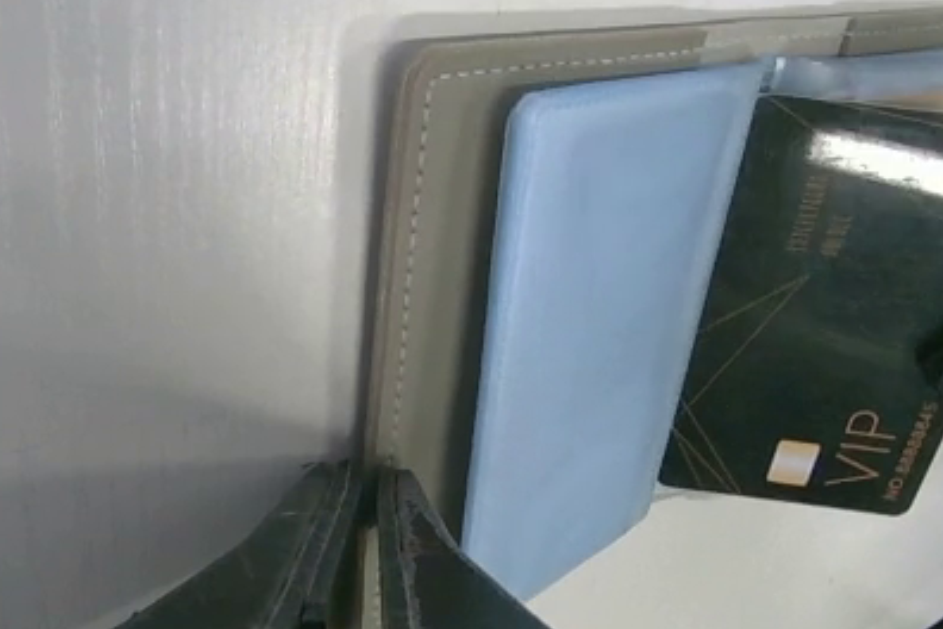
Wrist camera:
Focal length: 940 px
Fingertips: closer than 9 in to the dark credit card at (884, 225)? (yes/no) yes
